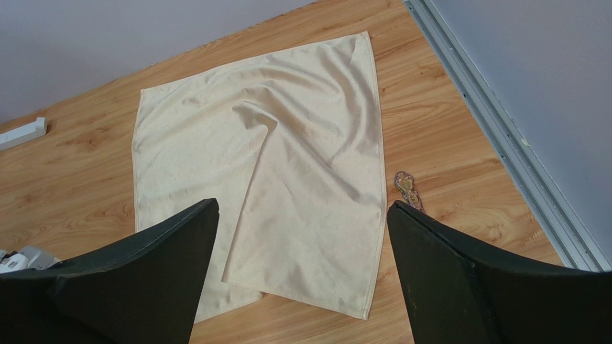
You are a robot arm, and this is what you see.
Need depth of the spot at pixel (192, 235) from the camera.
Around 0.12 m

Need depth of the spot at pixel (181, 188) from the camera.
Around 0.52 m

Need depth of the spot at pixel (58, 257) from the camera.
Around 0.53 m

